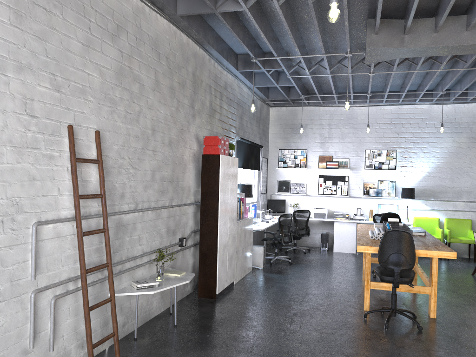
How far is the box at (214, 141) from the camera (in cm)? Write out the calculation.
Endpoints: (203, 140), (224, 141)
Actual size ≈ 30.7 cm
Size in pixels = √((224 - 203)² + (141 - 140)²) = 21 px
Focal length ≈ 410 px
Depth = focal length · actual size / size in pixels = 410 · 30.7 / 21 = 599.4 cm
